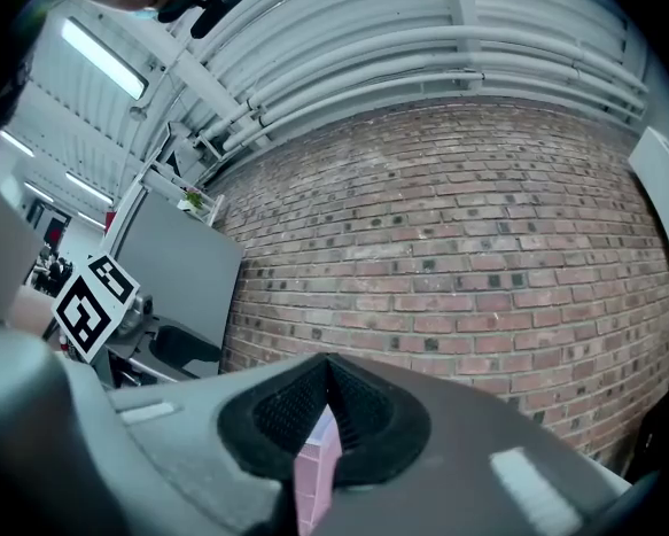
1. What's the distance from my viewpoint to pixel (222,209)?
About 126.6 cm from the camera.
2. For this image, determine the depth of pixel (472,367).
36.7 cm from the camera.
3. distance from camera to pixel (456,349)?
Somewhere near 40.2 cm.
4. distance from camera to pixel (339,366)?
9.1 cm or so.
